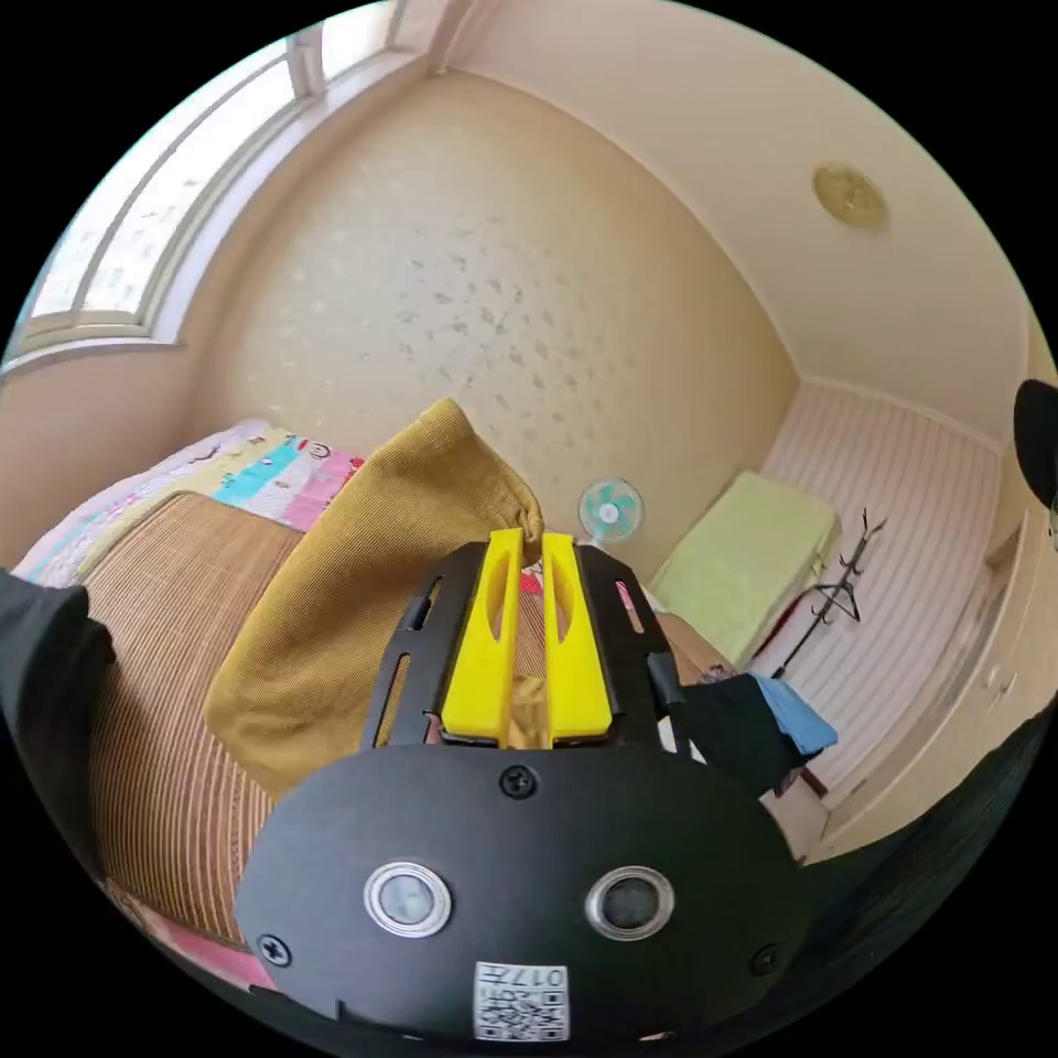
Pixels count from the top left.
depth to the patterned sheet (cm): 77
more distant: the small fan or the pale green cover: pale green cover
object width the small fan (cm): 35
